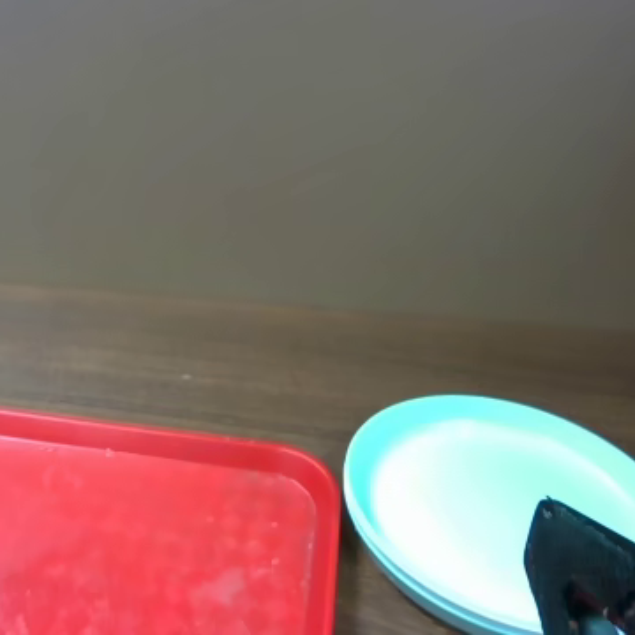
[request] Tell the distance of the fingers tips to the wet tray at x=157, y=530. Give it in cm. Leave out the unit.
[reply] 26
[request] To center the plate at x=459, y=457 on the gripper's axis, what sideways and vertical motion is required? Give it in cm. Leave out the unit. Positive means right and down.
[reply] (14, 18)
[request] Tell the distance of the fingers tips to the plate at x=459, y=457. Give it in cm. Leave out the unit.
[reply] 33
